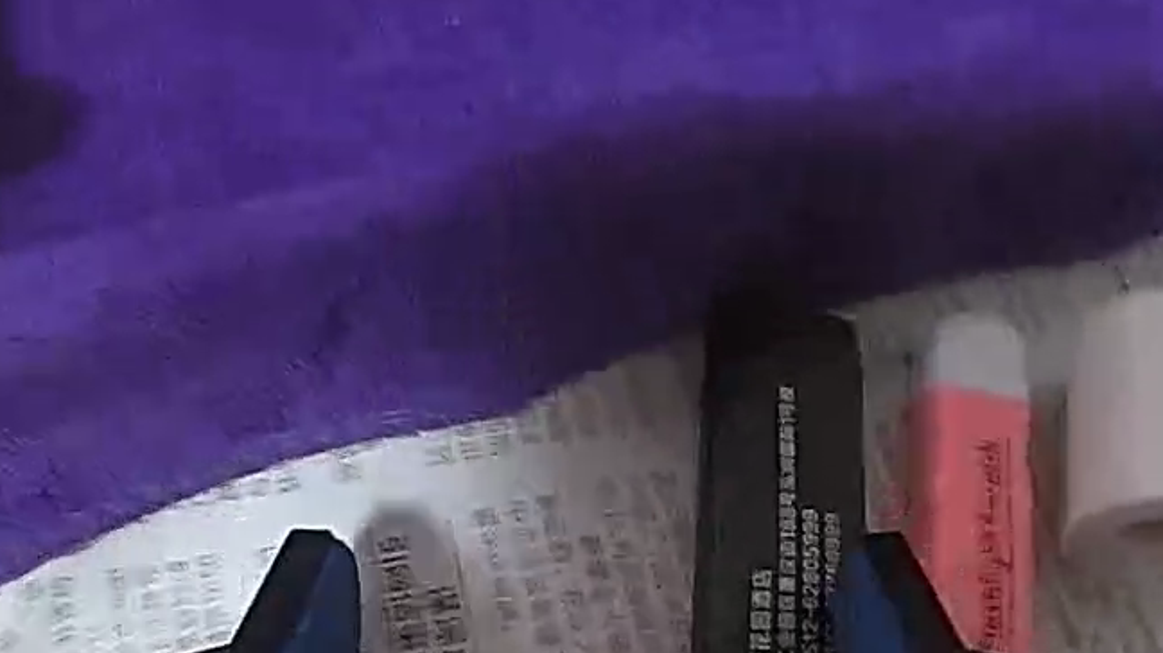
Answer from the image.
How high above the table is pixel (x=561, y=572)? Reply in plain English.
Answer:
Pixel (x=561, y=572) is 0 mm above the table.
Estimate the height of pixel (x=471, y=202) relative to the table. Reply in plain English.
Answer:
Pixel (x=471, y=202) is 37 mm above the table.
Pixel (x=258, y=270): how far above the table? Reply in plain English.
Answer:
Pixel (x=258, y=270) is 35 mm above the table.
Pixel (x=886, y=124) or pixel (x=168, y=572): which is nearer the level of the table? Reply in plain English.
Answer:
The one that's lower is pixel (x=168, y=572).
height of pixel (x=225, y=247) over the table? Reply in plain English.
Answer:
Pixel (x=225, y=247) is 37 mm above the table.
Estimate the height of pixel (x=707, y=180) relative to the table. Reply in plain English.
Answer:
Pixel (x=707, y=180) is 35 mm above the table.
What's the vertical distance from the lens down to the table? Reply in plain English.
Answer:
The lens's height over the table is 132 mm.
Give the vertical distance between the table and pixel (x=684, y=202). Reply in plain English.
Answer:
Pixel (x=684, y=202) is 33 mm above the table.
